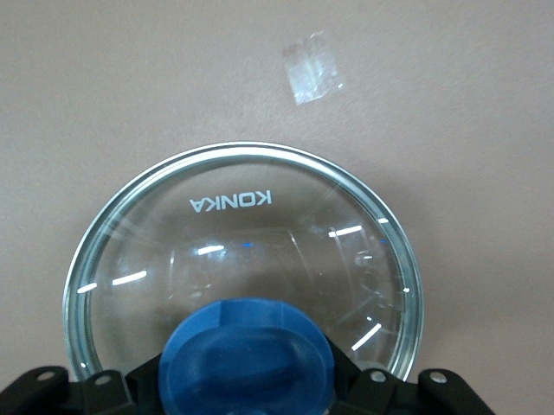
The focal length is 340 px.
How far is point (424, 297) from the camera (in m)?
0.178
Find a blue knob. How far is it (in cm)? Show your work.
Location: (249, 353)
Endpoints: (161, 356), (332, 356)
Span in the image = 332 - 161 = 171 px
True span ≈ 6.0 cm
Depth = focal length · true span / span in the image = 340 · 6.0 / 171 = 11.9 cm
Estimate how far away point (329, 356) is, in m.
0.119
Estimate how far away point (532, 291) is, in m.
0.177
